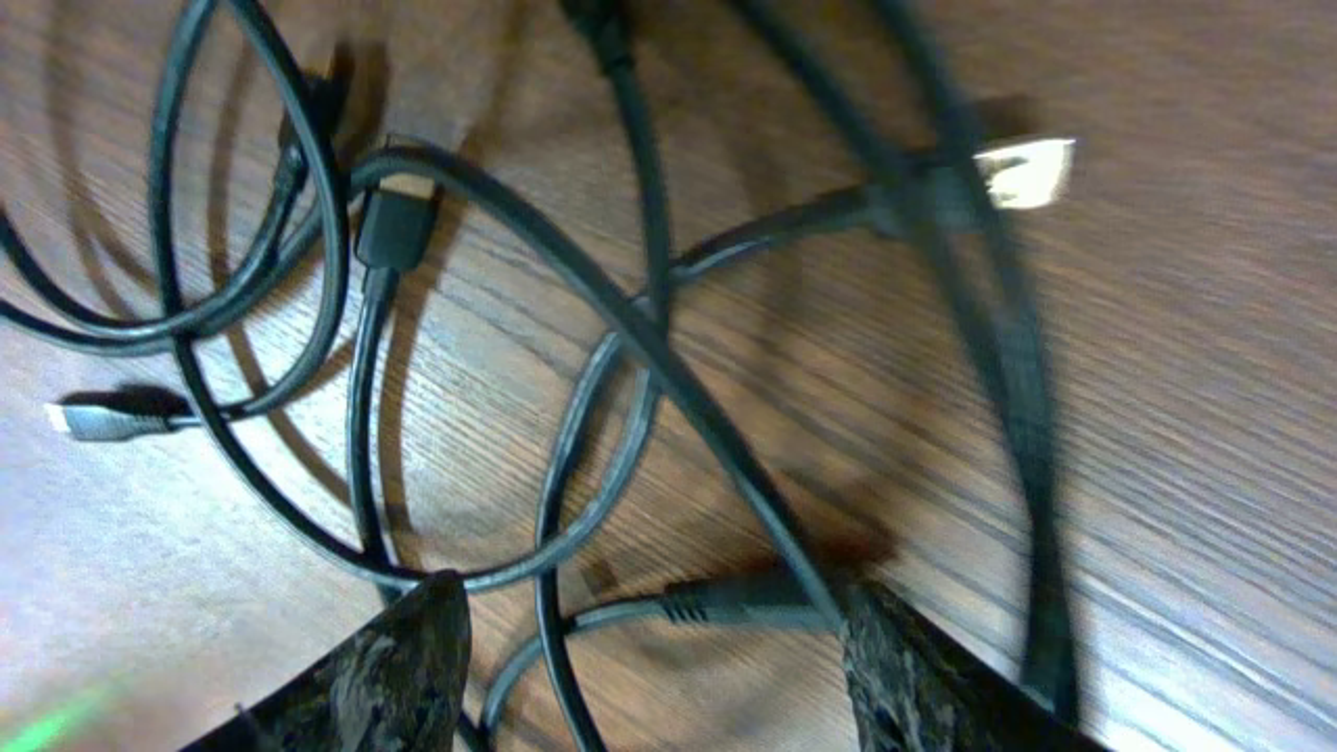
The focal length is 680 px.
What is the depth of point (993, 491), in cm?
13.4
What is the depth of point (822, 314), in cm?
13.9
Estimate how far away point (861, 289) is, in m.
0.136
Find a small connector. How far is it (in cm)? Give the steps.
Position in the image: (402, 205)
Endpoints: (389, 267), (408, 173)
Apparent size = sqrt((408 - 389)^2 + (267 - 173)^2) = 96 px
Real size ≈ 2.3 cm
Depth = focal length * real size / apparent size = 680 * 2.3 / 96 = 16.3 cm
